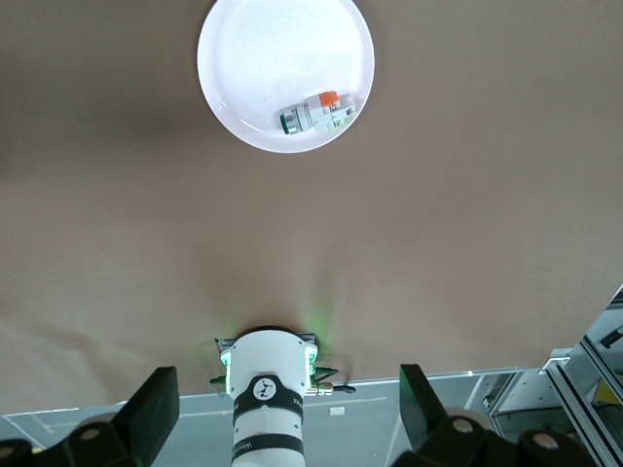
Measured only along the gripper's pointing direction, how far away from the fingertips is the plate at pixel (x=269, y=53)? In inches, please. Approximately 10.2 inches.
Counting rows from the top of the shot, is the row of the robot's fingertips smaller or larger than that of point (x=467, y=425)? The row number is smaller for the robot's fingertips.
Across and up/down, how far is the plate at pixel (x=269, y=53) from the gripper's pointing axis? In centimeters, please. It's 3.4 centimeters left and 22.2 centimeters up.
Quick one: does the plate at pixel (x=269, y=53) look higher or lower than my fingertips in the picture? In the picture, the plate at pixel (x=269, y=53) appears higher than the fingertips.
